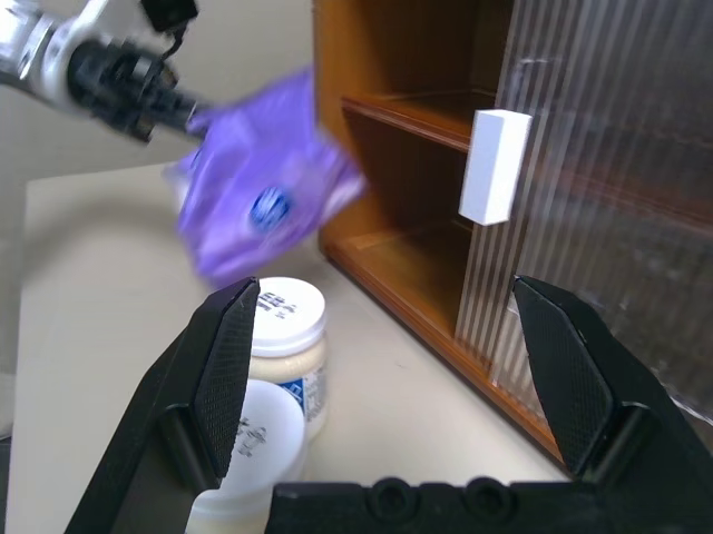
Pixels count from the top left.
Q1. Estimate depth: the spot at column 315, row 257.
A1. About 446 mm from the camera.

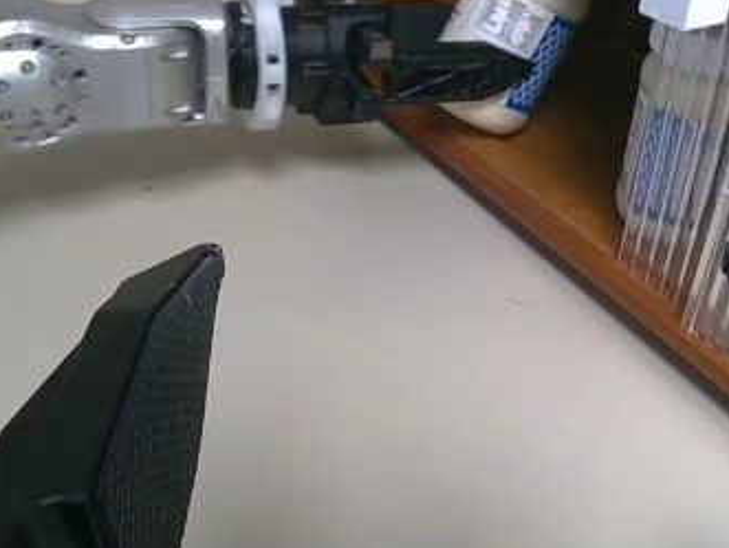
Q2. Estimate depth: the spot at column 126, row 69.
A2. About 316 mm from the camera.

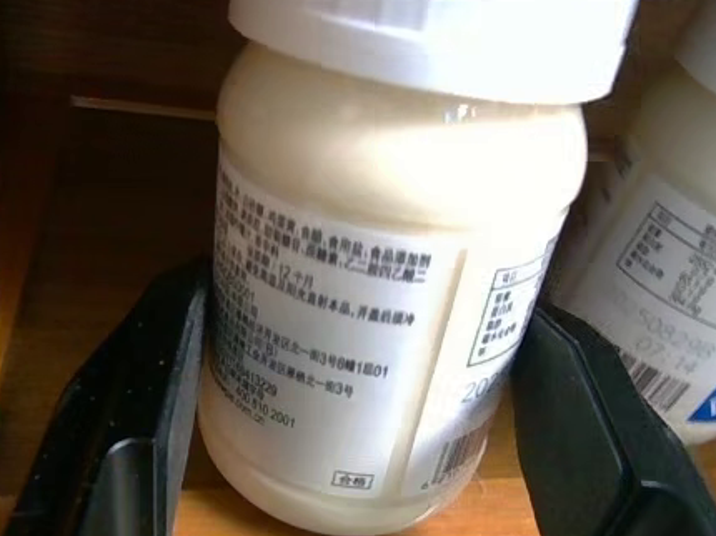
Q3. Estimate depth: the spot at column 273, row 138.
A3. About 74 mm from the camera.

